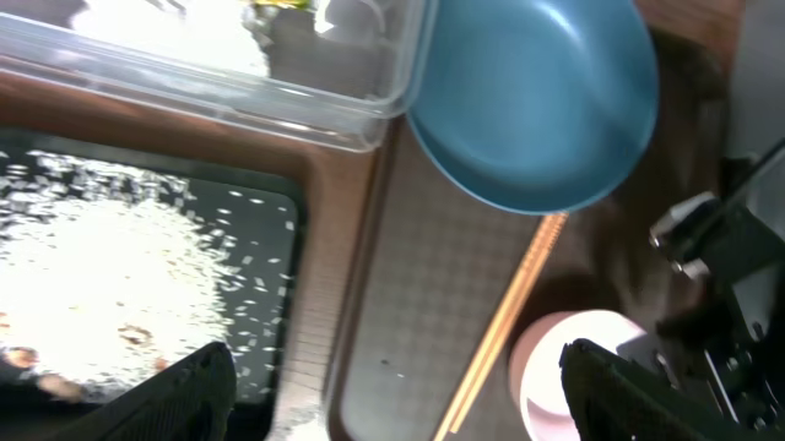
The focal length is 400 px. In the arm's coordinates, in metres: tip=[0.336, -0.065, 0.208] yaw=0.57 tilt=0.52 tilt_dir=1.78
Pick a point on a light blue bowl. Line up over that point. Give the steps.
Light blue bowl: pixel (532, 114)
Going straight down, the gripper lands at: (337, 272)
Offset right in the picture ~ 0.161 m
Offset up in the picture ~ 0.133 m
Picture right, in the arm's axes = (cos(yaw), sin(yaw)) = (cos(0.57), sin(0.57)) = (0.842, 0.540)
Picture up, in the arm's axes = (-sin(yaw), cos(yaw)) = (-0.540, 0.842)
Move = offset right * picture right + offset up * picture up = 0.161 * (0.842, 0.540) + 0.133 * (-0.540, 0.842) = (0.064, 0.199) m
Goal = tip + move = (0.336, -0.065) + (0.064, 0.199) = (0.400, 0.134) m
Distance to move = sqrt(0.064**2 + 0.199**2) = 0.209 m
Already lined up (within 0.02 m)? 0.209 >= 0.02, so no
